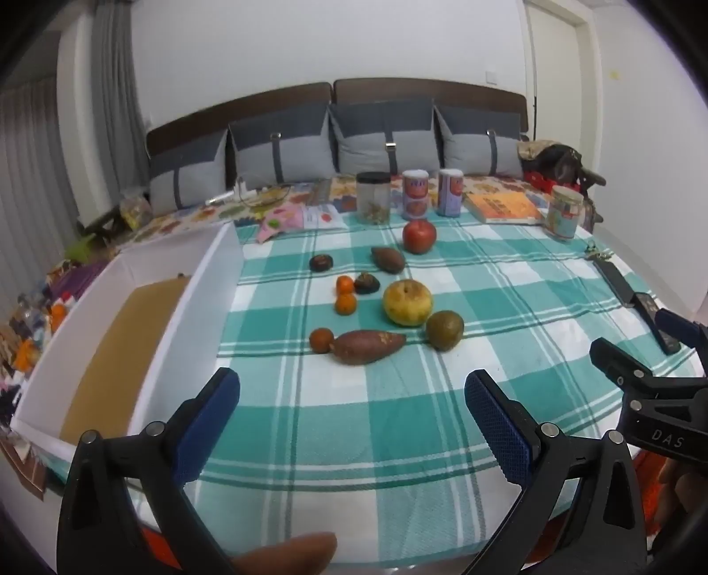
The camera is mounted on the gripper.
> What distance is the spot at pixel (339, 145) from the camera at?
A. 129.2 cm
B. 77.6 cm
A.
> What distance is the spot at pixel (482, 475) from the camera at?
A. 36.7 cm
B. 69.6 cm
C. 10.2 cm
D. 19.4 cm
D.
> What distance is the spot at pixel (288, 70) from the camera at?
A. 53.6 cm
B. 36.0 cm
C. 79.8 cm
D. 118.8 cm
D.
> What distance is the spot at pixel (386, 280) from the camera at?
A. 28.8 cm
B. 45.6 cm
B.
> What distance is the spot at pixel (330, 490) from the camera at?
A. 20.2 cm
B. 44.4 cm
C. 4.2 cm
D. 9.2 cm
A.
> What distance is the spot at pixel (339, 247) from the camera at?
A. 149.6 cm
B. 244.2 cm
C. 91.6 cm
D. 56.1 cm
D.
